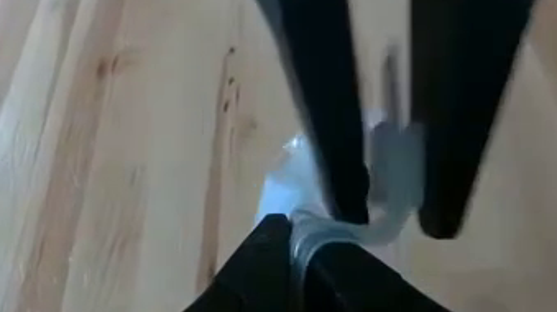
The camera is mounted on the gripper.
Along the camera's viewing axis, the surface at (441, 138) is 85 mm out.
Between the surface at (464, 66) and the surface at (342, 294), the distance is 38 mm.
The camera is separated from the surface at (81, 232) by 299 mm.
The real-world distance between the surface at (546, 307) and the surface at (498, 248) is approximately 30 mm.
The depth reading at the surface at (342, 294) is 71 mm.
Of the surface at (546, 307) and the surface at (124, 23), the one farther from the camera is the surface at (124, 23).
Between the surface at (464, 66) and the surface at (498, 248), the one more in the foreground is the surface at (464, 66).
